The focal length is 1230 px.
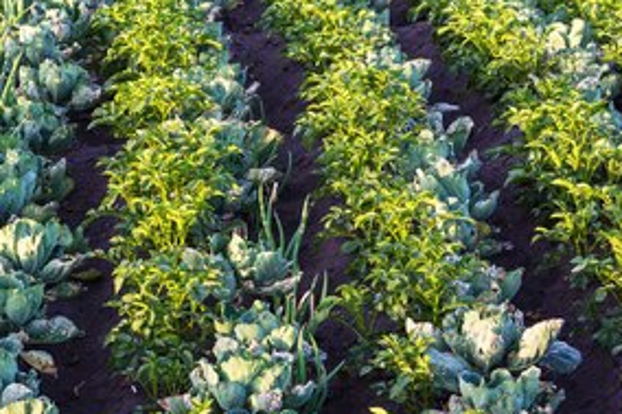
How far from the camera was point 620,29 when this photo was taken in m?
7.54

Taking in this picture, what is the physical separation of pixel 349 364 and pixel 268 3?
5774 mm

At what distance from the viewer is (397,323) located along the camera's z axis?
500cm

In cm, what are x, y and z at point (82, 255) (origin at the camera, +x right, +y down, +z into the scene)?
(-105, 22, 562)

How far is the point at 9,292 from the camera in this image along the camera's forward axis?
16.3ft

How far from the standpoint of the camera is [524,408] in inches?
167

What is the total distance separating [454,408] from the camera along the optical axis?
4.15 m

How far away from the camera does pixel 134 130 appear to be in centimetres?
696

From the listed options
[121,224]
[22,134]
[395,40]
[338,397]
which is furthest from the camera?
[395,40]

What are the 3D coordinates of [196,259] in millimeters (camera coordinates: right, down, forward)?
(-476, 218, 5077)

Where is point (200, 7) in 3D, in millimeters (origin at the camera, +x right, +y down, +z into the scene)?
(-803, -1443, 8977)

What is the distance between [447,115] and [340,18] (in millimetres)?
1000

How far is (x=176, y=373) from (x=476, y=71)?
378 cm

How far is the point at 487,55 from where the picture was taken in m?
7.61

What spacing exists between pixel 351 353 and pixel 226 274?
64cm

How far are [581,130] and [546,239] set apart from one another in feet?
1.79

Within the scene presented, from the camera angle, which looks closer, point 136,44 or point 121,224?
point 121,224

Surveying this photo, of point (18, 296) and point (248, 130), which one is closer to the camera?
point (18, 296)

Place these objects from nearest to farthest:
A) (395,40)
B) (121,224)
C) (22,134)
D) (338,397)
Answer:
(338,397)
(121,224)
(22,134)
(395,40)

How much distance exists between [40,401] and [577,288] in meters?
2.50

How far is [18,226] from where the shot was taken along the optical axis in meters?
5.41

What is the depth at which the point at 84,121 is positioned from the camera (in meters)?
7.89

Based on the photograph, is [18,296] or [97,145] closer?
[18,296]
